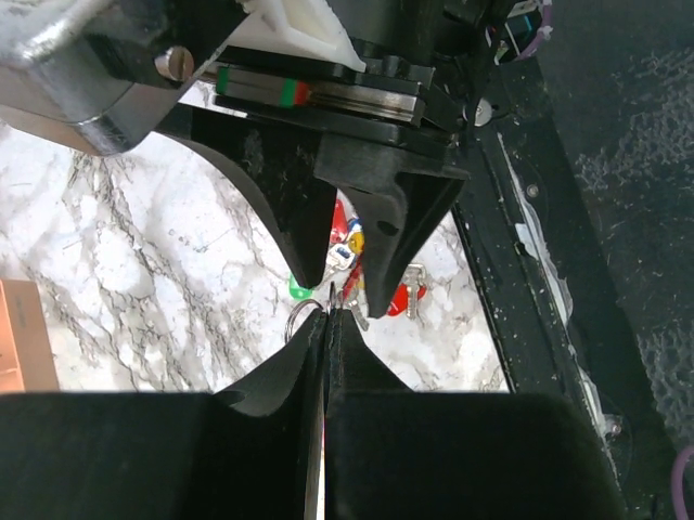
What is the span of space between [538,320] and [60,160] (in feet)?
1.655

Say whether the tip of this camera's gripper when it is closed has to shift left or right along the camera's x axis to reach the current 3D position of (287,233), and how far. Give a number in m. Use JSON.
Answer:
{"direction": "left", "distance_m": 0.020}

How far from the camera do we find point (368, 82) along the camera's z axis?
4.30 inches

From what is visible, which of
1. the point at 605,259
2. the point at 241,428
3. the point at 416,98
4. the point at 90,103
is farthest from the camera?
the point at 605,259

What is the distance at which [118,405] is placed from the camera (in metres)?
0.033

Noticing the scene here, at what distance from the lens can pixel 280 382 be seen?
0.083 m

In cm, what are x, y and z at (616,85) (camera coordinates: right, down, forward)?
(27.5, -18.7, 43.5)

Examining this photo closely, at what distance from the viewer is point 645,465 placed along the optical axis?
1.300ft

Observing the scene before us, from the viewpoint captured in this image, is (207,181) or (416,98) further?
(207,181)

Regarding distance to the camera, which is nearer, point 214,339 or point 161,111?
point 161,111

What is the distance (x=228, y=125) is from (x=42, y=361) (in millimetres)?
380

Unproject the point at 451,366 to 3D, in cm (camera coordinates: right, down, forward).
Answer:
(9.7, 9.7, 40.8)

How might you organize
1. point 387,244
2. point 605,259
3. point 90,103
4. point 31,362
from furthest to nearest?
point 605,259, point 31,362, point 387,244, point 90,103

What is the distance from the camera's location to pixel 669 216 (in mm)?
421

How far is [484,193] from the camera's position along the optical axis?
42.6 centimetres

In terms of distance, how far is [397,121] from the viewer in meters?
0.109

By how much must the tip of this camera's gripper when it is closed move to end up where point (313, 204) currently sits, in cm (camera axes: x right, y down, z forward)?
(-1.0, -4.7, 4.8)

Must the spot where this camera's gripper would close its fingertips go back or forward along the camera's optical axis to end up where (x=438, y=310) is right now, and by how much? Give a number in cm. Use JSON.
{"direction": "forward", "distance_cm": 26.4}

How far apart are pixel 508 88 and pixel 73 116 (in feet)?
1.470

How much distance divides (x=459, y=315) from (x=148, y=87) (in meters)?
0.376

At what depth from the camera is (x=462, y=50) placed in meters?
0.421

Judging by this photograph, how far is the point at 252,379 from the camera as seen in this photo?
0.085 m

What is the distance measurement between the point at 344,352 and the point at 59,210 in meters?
0.440

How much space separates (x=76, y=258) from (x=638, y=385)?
0.561 metres

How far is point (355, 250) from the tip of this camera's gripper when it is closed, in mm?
263

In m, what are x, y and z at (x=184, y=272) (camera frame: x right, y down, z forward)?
(-0.163, 0.007, 0.416)

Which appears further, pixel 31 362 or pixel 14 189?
pixel 14 189
